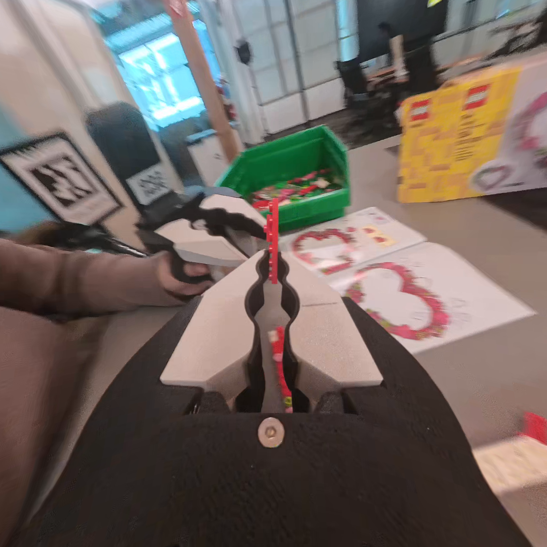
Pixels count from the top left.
Question: How far off is the surface at (124, 238) from whoever took this picture? Measure in cm. Just the number.
Answer: 252.9

Question: From where this photo was taken, how far away is the surface at (45, 28)? Measure in cm. Just the number.
Answer: 211.3

Question: Which one is deeper in the image, the surface at (528, 460) or the surface at (162, 383)?
Answer: surface at (528, 460)

Question: Work out whether the surface at (447, 474) or the surface at (408, 308) is the more distant one.
Answer: surface at (408, 308)

Question: How much distance separates the camera from the surface at (506, 274)? Measure in cm. Just the number.
Answer: 21.6

Question: For the log: distance between the surface at (162, 383) and the surface at (447, 474)? Measure in cm. Just the number.
Answer: 7.0

